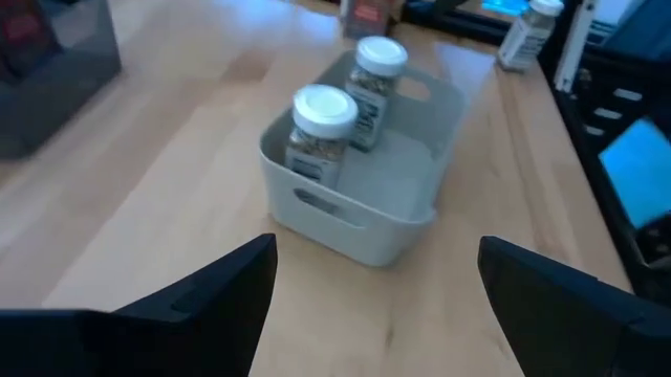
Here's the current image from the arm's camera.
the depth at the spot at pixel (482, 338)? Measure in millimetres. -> 265 mm
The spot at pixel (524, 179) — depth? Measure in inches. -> 15.5 in
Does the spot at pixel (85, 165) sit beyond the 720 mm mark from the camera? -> No
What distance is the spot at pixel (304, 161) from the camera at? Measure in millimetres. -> 253 mm
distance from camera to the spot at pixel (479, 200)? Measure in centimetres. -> 36.0 cm
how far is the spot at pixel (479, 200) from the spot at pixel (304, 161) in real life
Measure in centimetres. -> 20.8 cm
